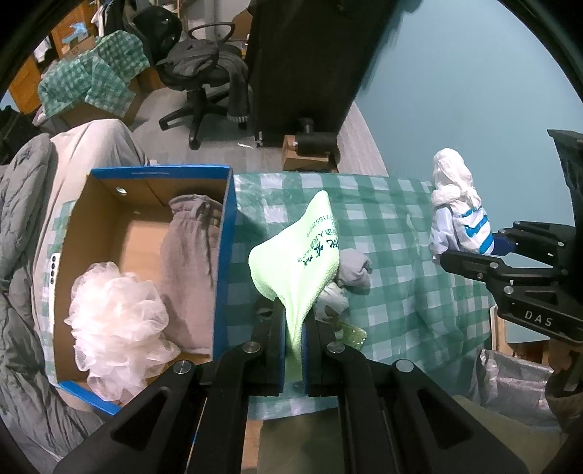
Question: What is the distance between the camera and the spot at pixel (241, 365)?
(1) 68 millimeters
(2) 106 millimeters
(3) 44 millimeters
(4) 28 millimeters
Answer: (1)

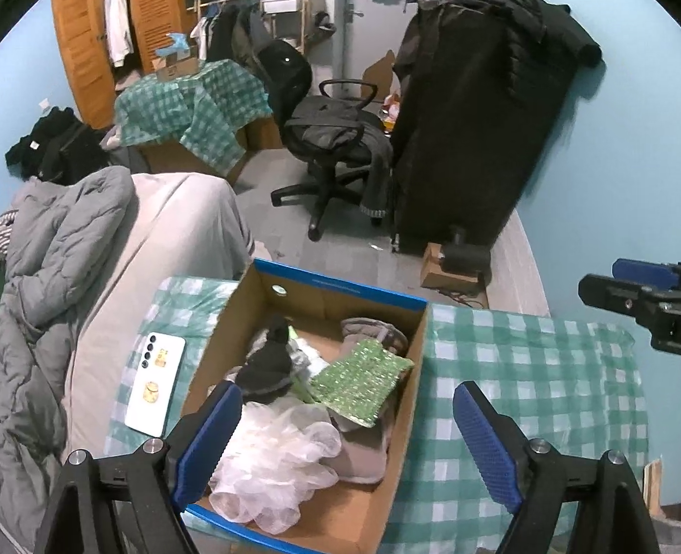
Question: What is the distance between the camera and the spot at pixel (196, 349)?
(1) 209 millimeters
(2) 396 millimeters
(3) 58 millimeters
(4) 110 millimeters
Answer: (2)

